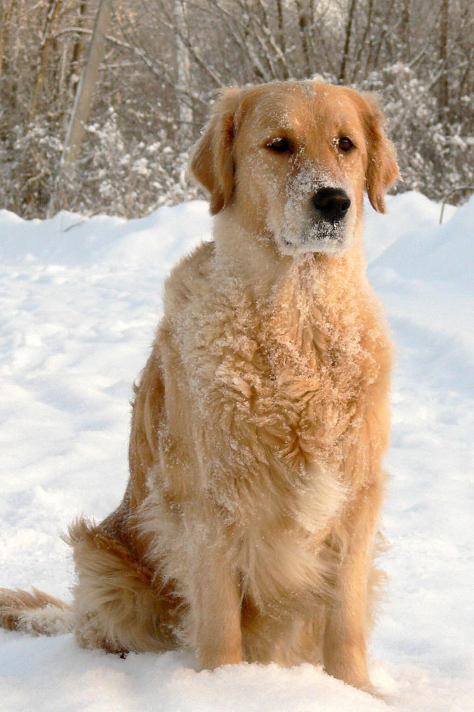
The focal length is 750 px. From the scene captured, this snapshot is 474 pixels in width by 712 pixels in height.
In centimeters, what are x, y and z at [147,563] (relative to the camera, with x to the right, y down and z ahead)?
(-30, 70, 252)

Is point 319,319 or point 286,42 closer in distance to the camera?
point 319,319

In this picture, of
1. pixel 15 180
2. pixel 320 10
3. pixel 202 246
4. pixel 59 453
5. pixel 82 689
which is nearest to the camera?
pixel 82 689

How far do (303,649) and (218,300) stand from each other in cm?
116

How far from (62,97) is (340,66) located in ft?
21.7

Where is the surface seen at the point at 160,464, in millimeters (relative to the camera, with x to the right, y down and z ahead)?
(-238, 340, 2340)

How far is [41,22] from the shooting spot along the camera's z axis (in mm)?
16625

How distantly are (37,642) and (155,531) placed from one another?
0.70 metres

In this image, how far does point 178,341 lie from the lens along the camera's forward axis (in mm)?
2307

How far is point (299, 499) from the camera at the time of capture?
2.11 meters

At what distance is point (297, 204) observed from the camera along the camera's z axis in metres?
2.25

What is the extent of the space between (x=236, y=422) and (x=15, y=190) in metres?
15.0

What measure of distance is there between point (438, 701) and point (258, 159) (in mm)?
1740

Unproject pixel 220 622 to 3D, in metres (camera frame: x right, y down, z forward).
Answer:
(-0.05, 0.78, 2.18)

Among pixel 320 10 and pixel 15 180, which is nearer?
pixel 320 10

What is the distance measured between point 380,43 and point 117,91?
6.66 metres

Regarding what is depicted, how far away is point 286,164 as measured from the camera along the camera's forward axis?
2336 millimetres

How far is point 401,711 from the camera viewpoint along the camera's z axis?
2.10 meters

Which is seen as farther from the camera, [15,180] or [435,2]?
[15,180]

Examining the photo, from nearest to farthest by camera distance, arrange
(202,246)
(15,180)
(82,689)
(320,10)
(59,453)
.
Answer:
(82,689) < (202,246) < (59,453) < (320,10) < (15,180)

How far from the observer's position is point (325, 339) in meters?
2.30

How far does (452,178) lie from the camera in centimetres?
1214

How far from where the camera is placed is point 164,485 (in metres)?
2.32
